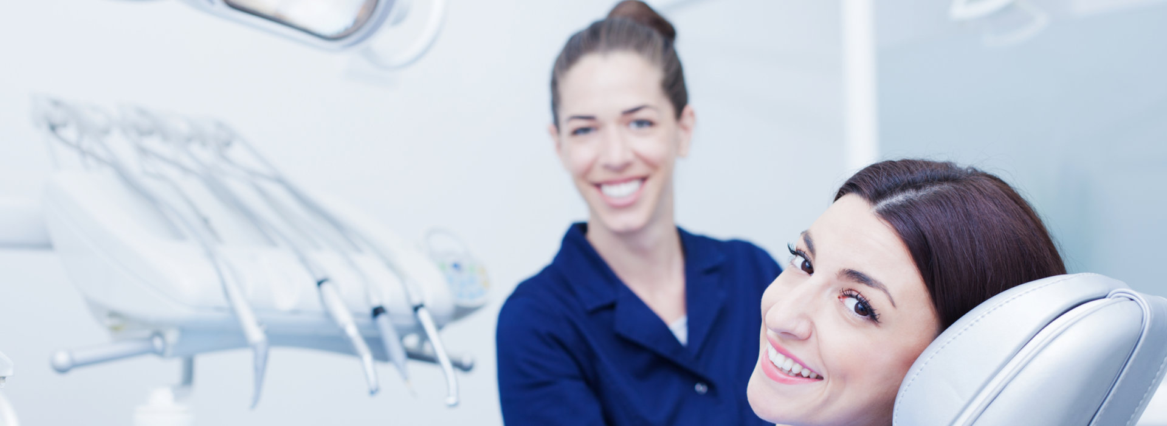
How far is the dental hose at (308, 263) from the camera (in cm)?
87.0
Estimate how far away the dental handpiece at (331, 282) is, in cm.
96.9
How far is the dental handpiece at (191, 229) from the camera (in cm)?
82.0
